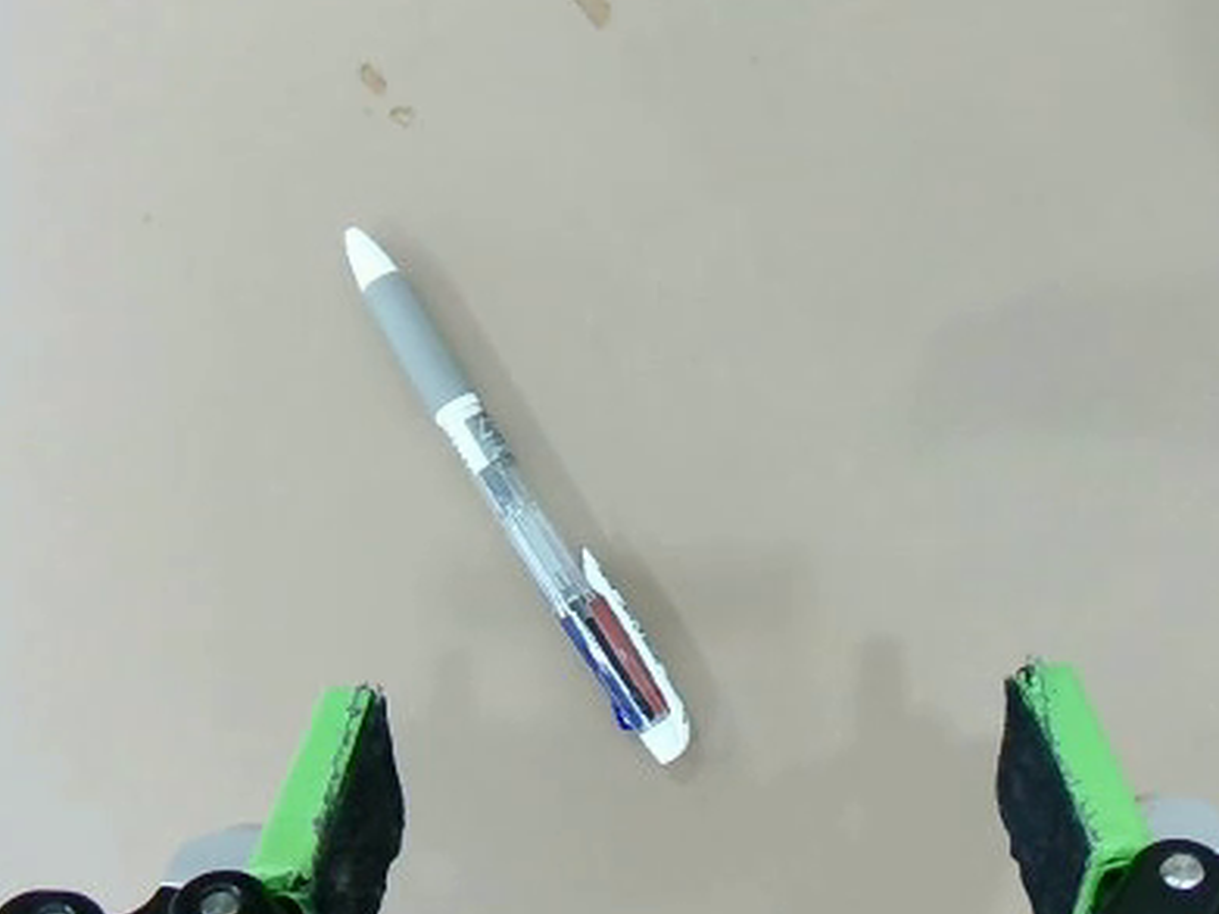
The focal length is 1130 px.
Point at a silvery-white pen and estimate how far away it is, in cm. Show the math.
Location: (509, 510)
Endpoints: (357, 228), (679, 759)
Apparent size = √((679 − 357)² + (759 − 228)²) = 621 px
Actual size ≈ 14.0 cm
Depth = focal length × actual size ÷ apparent size = 1130 × 14.0 ÷ 621 = 25.5 cm
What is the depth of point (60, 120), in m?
0.283
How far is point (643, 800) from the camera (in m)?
0.240
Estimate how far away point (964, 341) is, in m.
0.242
